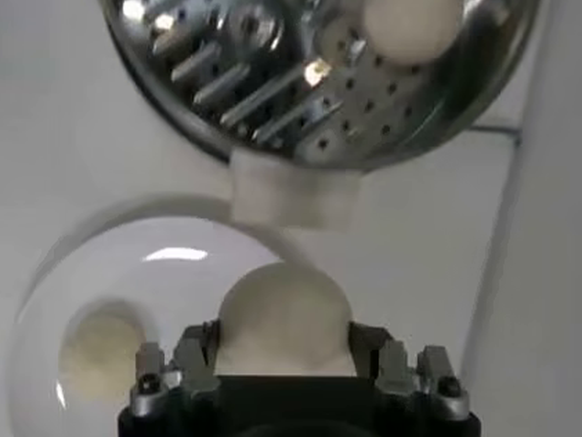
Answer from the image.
- How far is the point at (368, 230) located from the point at (288, 181) in mm?
- roughly 246 millimetres
- What is the Euclidean distance between the point at (112, 100) and the point at (36, 298) in mm?
- roughly 206 millimetres
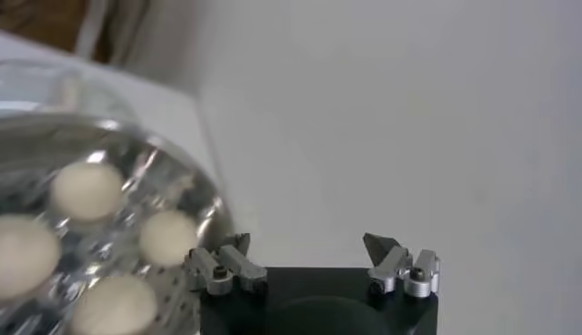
- How far is the point at (321, 167) located from the point at (365, 152) in mm?
- roughly 100 millimetres
- What is the Euclidean distance between the point at (247, 184) and the point at (153, 110) in mm?
- roughly 290 millimetres
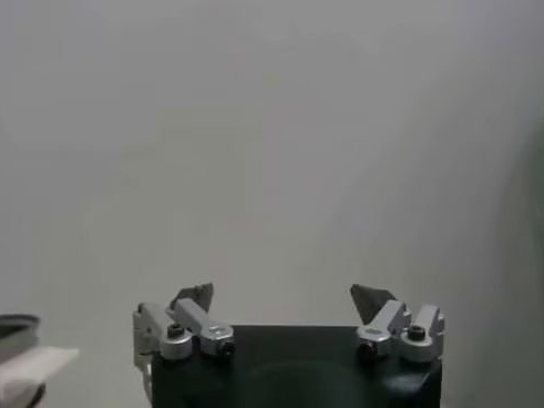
- How far is the point at (509, 232) located from the point at (278, 288) in mm?
- roughly 414 millimetres
- What is the Euclidean distance between the point at (211, 233) and the point at (293, 332) in mm?
- roughly 481 millimetres
